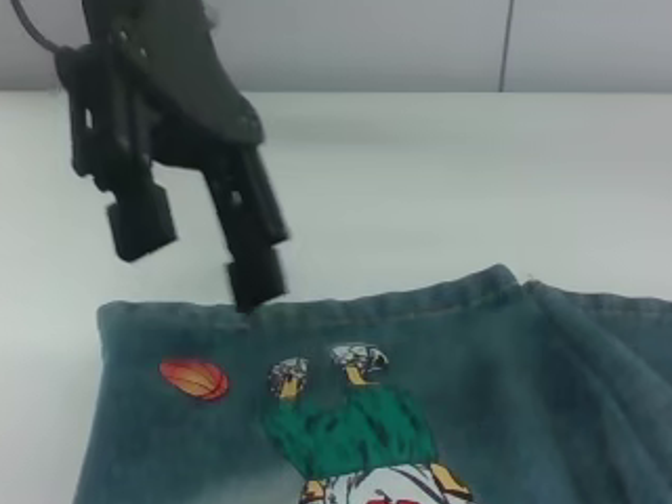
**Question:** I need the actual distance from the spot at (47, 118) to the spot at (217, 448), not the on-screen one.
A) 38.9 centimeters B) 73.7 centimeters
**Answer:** A

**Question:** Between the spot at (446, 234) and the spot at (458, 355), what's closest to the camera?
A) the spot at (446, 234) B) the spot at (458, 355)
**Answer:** B

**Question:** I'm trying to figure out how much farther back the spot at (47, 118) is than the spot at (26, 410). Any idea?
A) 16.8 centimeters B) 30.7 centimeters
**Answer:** B

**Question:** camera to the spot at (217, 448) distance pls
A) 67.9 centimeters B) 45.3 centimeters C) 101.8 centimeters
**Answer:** B

